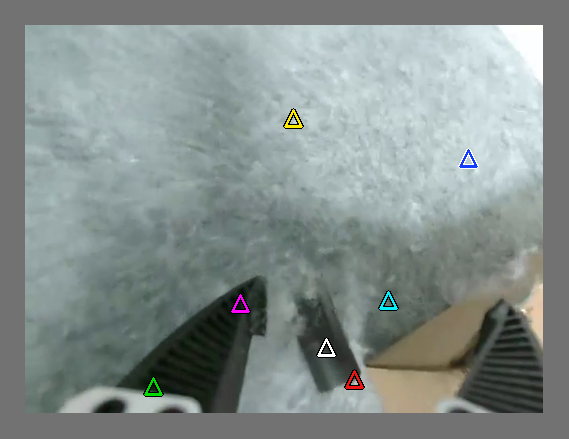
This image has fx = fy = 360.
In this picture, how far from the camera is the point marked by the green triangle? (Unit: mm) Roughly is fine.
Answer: 77 mm
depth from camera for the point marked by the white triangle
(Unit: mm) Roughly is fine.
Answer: 135 mm
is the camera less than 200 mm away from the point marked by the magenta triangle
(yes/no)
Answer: yes
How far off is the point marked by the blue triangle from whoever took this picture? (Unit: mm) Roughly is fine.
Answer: 211 mm
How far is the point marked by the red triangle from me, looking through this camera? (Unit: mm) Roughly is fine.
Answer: 135 mm
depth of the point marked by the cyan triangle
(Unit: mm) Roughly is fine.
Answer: 162 mm
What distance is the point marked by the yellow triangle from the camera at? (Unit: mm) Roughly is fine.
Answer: 179 mm
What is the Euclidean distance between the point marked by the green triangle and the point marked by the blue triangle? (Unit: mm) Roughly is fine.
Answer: 200 mm
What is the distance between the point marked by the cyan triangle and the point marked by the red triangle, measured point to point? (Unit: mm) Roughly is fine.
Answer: 41 mm
